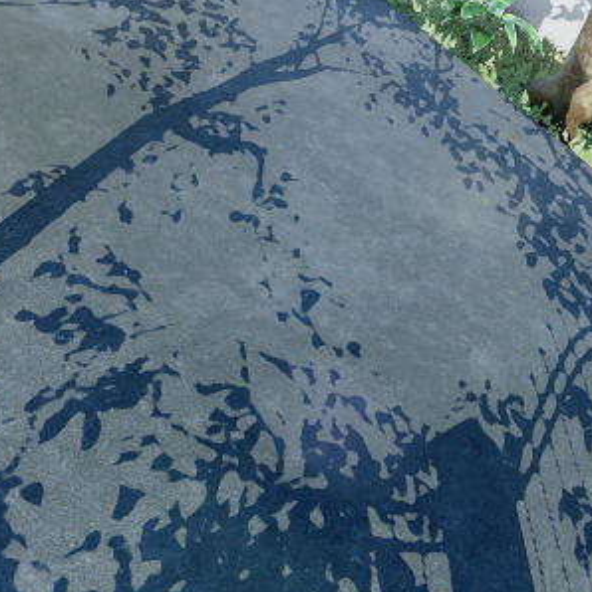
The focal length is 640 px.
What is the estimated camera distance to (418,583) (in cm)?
322

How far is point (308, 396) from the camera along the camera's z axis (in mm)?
3934

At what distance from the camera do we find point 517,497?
3727 mm

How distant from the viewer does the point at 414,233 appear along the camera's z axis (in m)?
5.46

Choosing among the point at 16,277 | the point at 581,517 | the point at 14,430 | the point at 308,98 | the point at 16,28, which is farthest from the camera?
the point at 308,98

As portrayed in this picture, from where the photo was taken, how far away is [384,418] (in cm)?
394

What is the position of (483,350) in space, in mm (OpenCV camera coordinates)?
(1426, 408, 4604)

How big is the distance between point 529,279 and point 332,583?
11.0 feet

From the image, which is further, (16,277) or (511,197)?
(511,197)

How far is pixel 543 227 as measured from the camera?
6.15 meters

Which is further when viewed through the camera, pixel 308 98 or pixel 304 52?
pixel 304 52

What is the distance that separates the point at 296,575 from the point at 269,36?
6.18 meters

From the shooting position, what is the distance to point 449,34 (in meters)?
9.08

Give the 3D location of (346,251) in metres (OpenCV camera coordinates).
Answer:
(0.43, -0.36, 5.04)

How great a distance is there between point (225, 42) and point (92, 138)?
2.51 m

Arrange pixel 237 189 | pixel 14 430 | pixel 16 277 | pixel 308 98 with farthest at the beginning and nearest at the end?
pixel 308 98 > pixel 237 189 > pixel 16 277 > pixel 14 430

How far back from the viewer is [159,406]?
3664mm

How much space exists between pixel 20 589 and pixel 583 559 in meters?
2.89

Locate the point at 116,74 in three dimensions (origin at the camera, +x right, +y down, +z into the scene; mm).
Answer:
(-1510, -1956, 6009)

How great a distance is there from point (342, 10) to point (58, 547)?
7.90 m

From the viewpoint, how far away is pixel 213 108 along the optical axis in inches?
238

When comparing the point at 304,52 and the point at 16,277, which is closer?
the point at 16,277

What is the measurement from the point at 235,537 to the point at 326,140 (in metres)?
4.06
